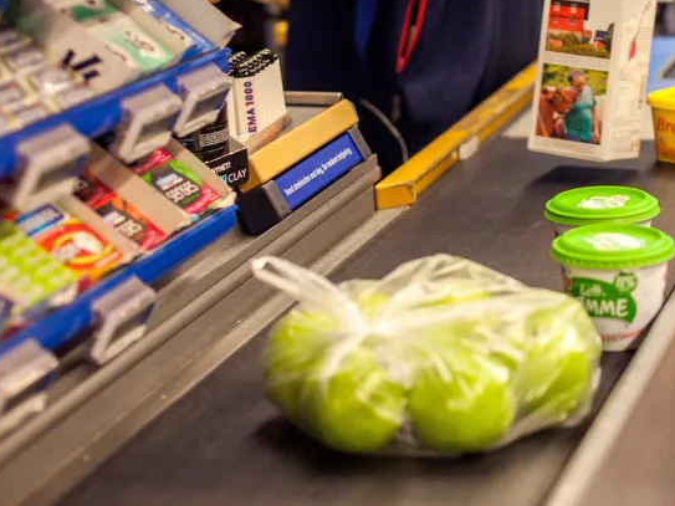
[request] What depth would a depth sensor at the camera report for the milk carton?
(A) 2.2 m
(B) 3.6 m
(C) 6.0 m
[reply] A
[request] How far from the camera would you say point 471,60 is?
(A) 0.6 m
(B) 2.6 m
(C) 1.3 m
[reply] B
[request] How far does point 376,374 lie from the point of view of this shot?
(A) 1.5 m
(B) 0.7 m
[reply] A
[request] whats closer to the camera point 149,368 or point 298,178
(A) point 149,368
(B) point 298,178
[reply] A
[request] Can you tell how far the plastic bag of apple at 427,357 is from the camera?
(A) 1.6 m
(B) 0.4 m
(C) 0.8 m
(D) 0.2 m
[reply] A
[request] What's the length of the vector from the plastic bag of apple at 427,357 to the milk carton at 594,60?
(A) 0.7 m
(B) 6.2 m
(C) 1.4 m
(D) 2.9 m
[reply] A
